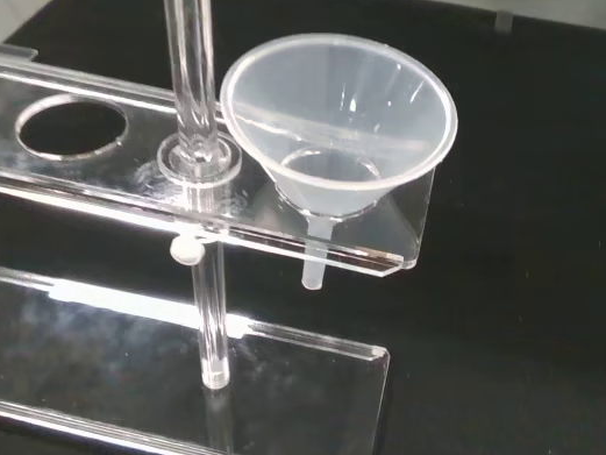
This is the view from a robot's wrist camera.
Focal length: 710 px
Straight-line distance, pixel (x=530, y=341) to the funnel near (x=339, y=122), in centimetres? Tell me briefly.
Just about 24.4 centimetres.
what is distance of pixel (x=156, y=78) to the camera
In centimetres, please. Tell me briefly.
66.1 centimetres, roughly.
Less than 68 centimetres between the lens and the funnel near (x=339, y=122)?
Yes
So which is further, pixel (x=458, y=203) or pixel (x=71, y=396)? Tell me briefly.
Farther: pixel (x=458, y=203)
